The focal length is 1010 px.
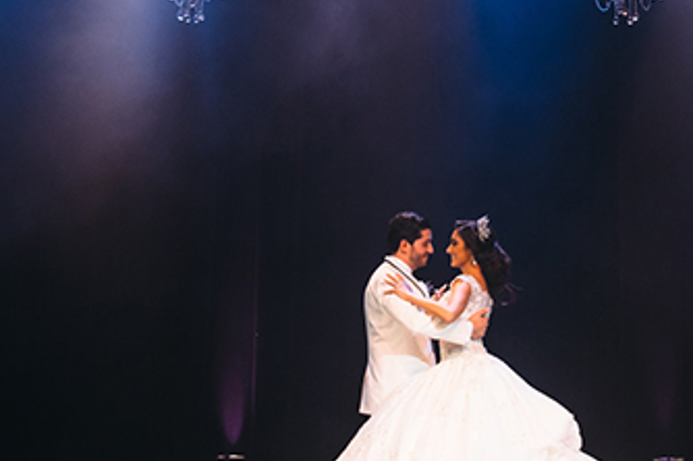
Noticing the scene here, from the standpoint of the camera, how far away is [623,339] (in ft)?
24.1

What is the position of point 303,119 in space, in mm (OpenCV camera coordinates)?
(-315, -850, 7736)

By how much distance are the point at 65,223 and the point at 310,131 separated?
78.7 inches

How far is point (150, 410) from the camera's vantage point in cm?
775

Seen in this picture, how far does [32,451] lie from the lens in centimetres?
786

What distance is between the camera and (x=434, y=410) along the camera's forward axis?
4.29m

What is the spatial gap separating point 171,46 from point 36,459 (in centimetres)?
330

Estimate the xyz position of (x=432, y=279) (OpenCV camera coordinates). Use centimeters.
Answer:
(66, 37, 759)

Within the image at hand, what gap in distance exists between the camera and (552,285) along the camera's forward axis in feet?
24.3

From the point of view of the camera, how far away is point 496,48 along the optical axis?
7.62 meters

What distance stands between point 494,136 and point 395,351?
9.48ft

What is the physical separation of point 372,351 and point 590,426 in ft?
9.03

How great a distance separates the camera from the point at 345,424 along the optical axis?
750 centimetres

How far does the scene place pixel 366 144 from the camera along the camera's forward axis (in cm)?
767

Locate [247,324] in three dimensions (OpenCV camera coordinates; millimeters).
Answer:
(-725, 705, 7668)

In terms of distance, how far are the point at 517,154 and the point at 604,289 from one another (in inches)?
47.3

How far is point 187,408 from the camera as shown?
772cm

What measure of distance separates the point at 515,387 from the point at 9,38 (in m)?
5.56
